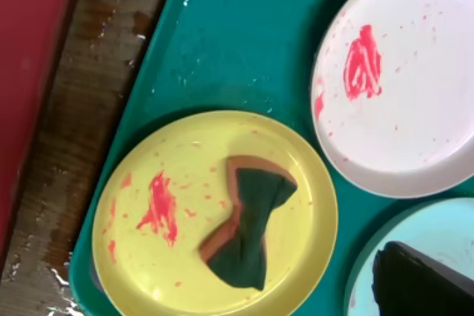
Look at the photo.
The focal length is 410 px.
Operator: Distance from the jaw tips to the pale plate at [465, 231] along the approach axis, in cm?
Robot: 20.7 cm.
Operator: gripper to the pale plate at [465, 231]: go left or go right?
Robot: It's right for the pale plate at [465, 231].
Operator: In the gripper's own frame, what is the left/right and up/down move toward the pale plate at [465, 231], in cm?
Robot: It's 25.6 cm right and 17.9 cm down in the gripper's frame.
